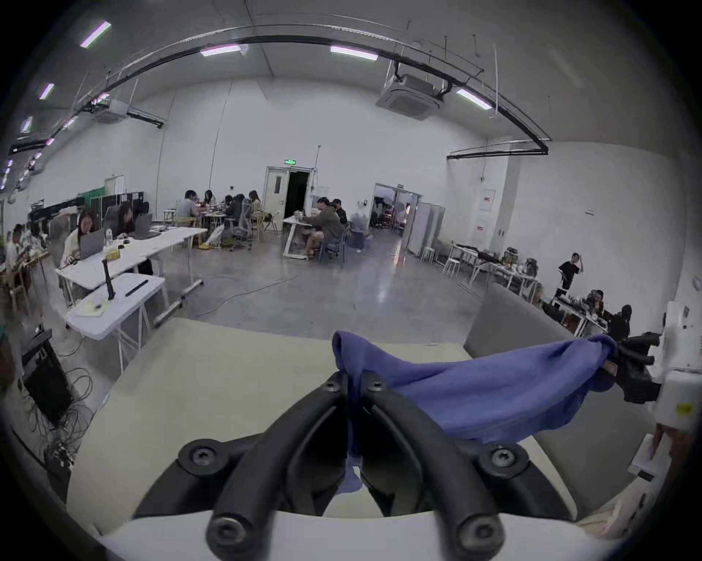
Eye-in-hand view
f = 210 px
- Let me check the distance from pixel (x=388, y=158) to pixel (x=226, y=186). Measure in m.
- 5.33 m
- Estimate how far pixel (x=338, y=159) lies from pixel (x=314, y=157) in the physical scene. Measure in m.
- 0.75 m
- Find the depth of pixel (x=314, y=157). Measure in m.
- 5.68 m
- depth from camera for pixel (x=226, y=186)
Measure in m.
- 5.51 m
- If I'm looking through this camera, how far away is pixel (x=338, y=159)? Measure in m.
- 5.82 m
